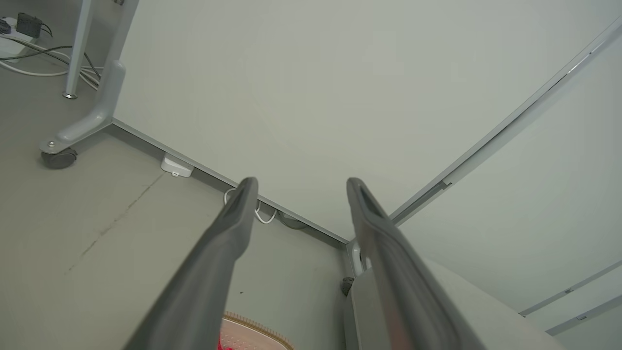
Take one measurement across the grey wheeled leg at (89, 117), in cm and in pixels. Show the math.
Real span ~ 24.7 cm
Endpoints: (57, 154), (124, 77)
Span in the image = sqrt((124 - 57)**2 + (154 - 77)**2) = 102 px
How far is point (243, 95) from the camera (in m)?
0.648
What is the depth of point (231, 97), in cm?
65.0
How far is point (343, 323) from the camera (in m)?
0.745
